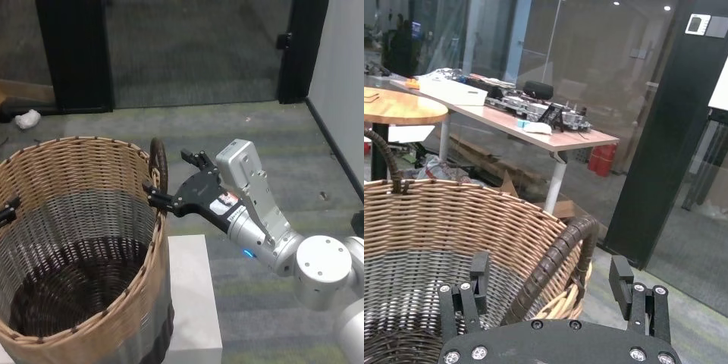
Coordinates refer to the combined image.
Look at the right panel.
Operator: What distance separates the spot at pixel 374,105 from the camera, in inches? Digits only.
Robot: 45.4
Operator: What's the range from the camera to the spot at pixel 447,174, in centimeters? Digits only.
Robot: 194.5
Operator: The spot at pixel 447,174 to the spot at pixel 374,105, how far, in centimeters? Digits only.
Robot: 83.4
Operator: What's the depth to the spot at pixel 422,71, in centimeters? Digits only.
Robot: 315.0
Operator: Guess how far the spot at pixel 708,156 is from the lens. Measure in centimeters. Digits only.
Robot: 153.3
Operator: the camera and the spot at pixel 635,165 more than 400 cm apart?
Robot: no
